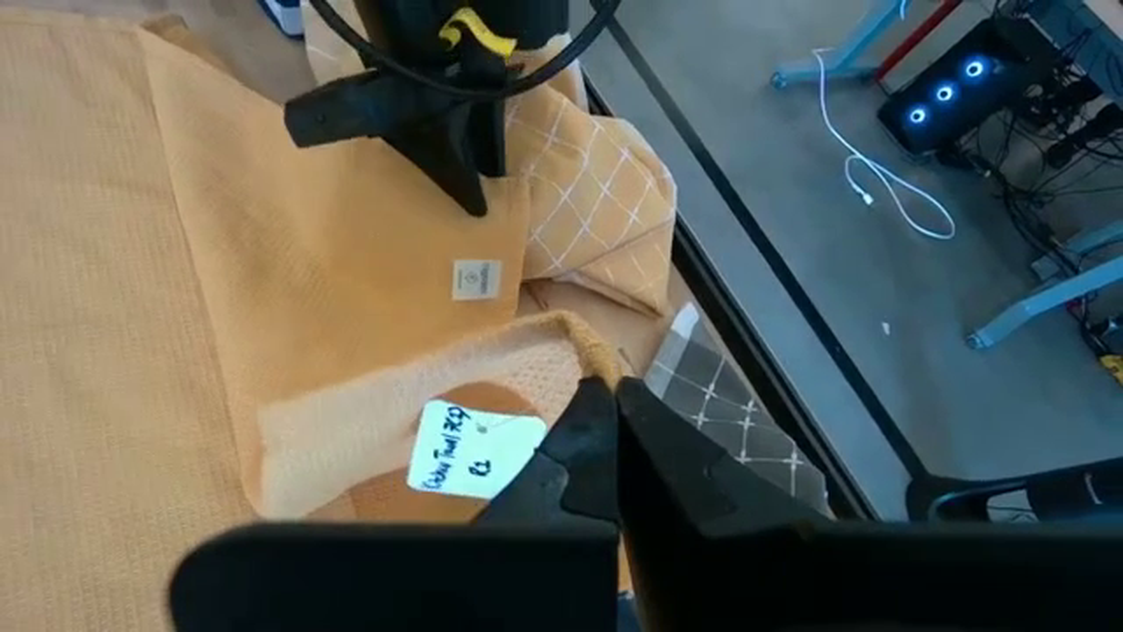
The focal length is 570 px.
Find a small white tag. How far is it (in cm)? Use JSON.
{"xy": [478, 274], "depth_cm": 36.2}
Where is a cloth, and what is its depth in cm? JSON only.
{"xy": [586, 164], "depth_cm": 40.0}
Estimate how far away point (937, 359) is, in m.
1.839
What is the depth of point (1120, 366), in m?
2.205
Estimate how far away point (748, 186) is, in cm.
188.2
